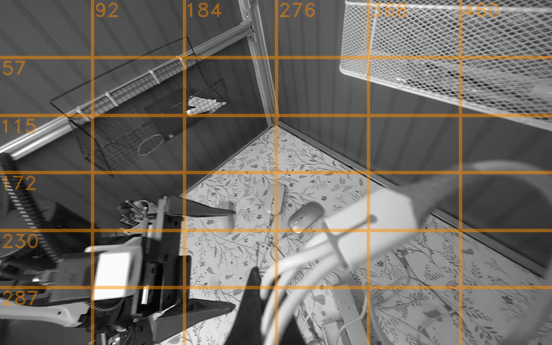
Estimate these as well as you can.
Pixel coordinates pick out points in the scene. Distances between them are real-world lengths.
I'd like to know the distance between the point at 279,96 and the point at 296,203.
43.2cm
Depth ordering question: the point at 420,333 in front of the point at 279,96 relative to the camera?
yep
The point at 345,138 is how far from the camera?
65.3cm
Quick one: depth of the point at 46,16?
39.5cm
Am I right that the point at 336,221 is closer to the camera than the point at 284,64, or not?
yep
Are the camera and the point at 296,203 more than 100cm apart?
nope
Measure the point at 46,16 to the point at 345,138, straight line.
79.0cm
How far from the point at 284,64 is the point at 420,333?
75.2cm
